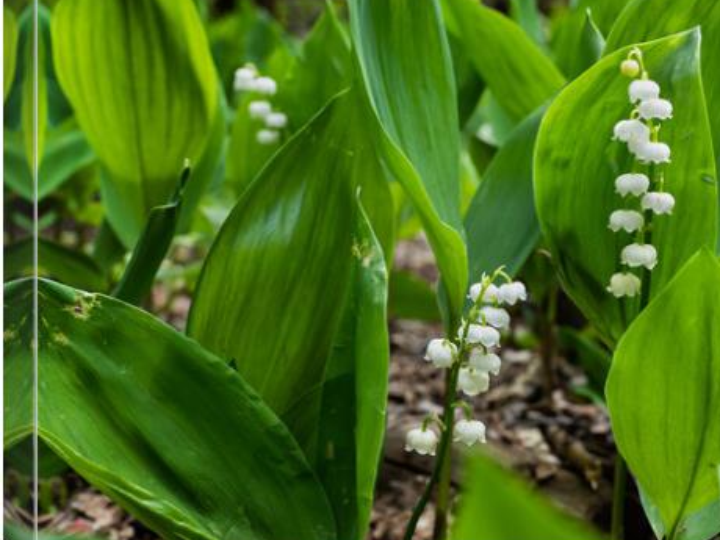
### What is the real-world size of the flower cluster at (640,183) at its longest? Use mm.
about 97 millimetres

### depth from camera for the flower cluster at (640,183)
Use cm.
about 77.6 centimetres

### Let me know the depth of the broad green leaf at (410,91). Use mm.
about 858 millimetres

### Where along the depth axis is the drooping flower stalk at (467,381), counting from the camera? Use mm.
about 770 millimetres

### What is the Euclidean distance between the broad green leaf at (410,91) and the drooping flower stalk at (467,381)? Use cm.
about 15.2 centimetres

